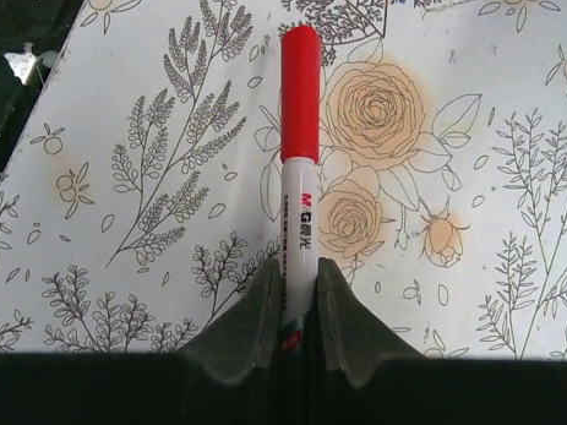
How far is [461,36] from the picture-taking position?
0.184 m

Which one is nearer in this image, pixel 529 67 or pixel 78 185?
pixel 78 185

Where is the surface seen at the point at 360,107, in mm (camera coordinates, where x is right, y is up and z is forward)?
(29, 39, 178)

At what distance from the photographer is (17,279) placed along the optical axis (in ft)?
0.531

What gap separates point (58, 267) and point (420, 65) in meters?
0.149

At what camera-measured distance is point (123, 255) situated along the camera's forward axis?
16.7 cm

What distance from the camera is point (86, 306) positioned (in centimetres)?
16.5

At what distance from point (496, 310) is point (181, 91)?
0.148 m

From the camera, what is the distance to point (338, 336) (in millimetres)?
84

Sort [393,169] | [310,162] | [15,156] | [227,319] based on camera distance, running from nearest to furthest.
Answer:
[227,319]
[310,162]
[15,156]
[393,169]

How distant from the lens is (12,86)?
16.2 cm

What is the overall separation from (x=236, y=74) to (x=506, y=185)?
11.4 cm

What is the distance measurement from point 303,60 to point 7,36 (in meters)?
0.101

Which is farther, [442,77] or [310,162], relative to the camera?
[442,77]

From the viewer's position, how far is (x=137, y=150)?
0.546ft

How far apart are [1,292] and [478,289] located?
0.565 feet

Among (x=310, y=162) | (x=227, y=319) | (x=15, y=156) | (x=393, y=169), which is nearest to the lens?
(x=227, y=319)

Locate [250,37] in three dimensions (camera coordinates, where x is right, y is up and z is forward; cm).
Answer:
(-1.2, 6.2, 17.1)

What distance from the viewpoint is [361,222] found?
180 millimetres

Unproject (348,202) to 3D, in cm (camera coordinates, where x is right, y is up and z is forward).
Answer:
(2.4, 0.4, 17.9)

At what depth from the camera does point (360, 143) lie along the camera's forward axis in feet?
0.587

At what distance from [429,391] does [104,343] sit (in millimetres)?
157

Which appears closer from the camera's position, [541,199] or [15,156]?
[15,156]
